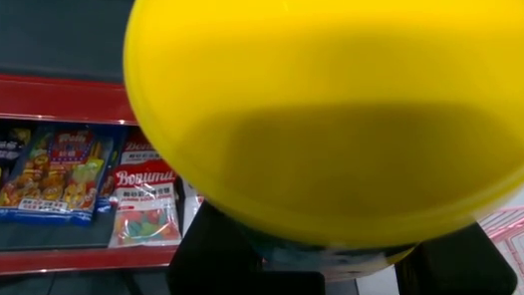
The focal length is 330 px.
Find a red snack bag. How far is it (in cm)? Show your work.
Location: (146, 218)
Endpoints: (142, 164), (145, 245)
Apparent size = √((145 - 142)² + (245 - 164)²) = 81 px
Actual size ≈ 16.1 cm
Depth = focal length · actual size / apparent size = 330 · 16.1 / 81 = 65.6 cm
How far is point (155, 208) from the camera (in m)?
0.641
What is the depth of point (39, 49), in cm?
31.0
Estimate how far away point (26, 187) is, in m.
0.605
